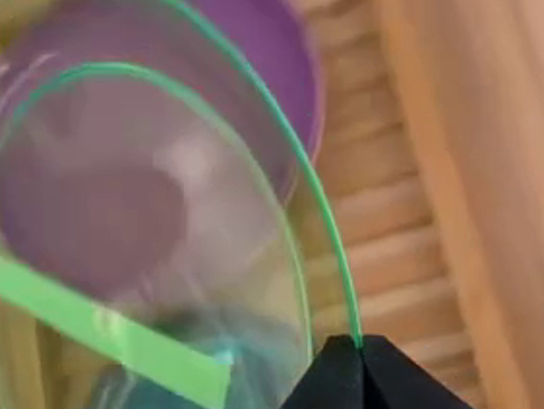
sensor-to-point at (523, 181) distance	30.8 centimeters
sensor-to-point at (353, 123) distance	34.0 centimeters
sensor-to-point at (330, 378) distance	8.4 centimeters
